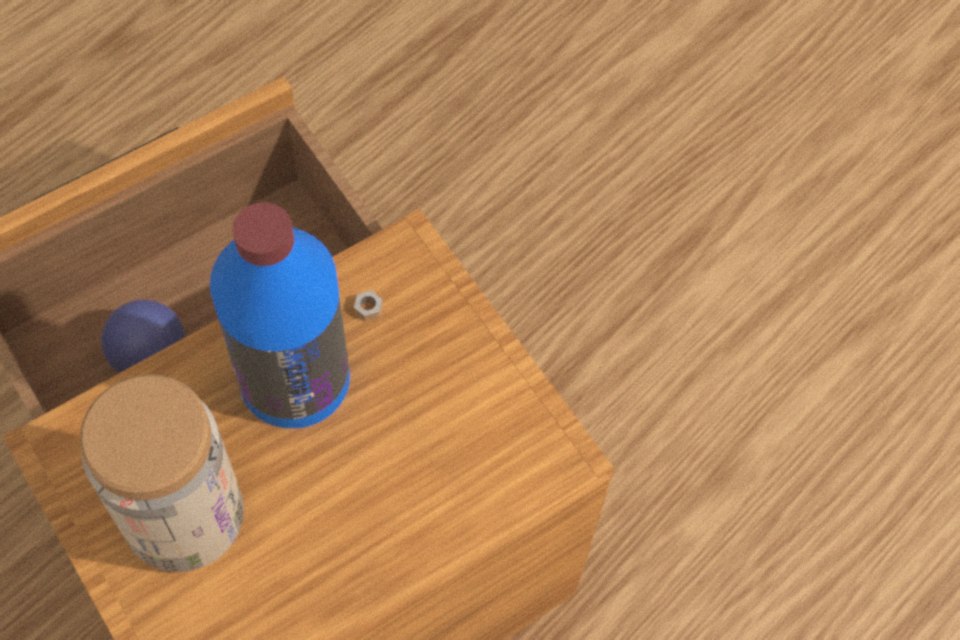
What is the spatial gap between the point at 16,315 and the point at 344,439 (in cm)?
29.5

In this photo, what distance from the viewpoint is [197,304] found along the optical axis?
102.2 centimetres

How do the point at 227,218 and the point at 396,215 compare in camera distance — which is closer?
the point at 227,218

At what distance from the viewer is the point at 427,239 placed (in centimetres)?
91.9

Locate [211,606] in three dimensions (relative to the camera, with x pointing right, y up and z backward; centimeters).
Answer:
(-15.3, -16.3, -80.5)

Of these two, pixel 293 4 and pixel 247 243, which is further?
pixel 293 4

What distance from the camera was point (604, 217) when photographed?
1.219m

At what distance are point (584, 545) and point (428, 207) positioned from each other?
0.383 metres

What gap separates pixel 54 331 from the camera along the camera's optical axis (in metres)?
1.009

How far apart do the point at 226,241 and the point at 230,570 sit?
0.311 m

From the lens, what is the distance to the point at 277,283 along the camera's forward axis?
0.729m

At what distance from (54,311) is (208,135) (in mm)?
174

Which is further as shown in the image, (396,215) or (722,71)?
(722,71)

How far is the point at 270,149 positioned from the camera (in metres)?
1.020

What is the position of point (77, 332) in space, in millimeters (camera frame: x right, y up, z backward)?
(-288, -9, -1009)

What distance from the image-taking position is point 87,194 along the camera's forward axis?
3.118 ft

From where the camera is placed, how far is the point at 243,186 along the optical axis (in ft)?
3.402
